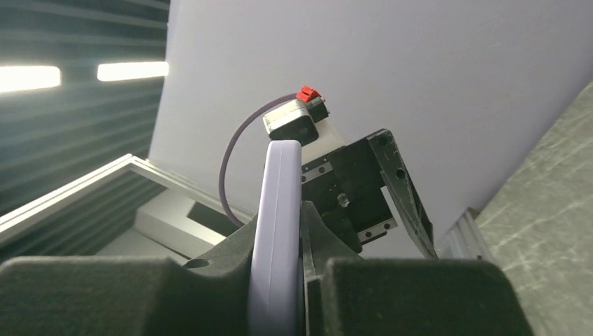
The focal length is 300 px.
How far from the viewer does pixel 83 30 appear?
7.022ft

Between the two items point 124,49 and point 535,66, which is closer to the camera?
point 535,66

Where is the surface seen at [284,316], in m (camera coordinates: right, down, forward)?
(-0.004, 0.036, 0.073)

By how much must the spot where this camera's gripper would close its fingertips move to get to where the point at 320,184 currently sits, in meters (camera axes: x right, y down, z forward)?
(0.024, -0.002, 0.144)

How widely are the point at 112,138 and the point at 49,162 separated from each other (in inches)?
22.74

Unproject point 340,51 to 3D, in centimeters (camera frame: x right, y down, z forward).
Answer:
(8.6, -26.0, 68.4)

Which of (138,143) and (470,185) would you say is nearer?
(470,185)

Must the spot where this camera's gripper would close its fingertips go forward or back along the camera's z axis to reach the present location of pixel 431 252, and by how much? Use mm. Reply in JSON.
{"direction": "forward", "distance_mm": 72}

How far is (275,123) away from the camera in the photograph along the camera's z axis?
10.53 inches

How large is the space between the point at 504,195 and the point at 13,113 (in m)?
2.681

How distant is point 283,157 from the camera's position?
111 millimetres

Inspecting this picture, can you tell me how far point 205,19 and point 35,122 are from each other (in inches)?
83.87

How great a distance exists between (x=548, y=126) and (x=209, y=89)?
794 millimetres

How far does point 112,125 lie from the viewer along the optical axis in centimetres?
275.2

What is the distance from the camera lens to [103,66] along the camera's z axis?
2.191 meters

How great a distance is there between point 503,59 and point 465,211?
0.362 meters

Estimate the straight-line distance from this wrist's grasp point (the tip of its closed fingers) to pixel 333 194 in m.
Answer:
0.151

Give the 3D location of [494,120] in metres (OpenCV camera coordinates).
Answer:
(0.425, -0.101, 0.666)

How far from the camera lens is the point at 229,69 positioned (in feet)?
2.492

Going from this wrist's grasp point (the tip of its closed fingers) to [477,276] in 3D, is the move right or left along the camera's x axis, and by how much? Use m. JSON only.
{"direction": "right", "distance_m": 0.025}

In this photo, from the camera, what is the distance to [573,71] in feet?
1.960

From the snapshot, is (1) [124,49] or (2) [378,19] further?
(1) [124,49]

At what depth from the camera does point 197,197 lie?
0.905 meters

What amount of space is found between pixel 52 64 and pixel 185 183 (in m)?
1.915

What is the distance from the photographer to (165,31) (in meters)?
2.852

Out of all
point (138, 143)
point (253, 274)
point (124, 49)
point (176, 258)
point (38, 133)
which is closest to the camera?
point (253, 274)

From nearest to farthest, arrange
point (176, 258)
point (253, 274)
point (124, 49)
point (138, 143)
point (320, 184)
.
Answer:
point (253, 274)
point (320, 184)
point (124, 49)
point (138, 143)
point (176, 258)
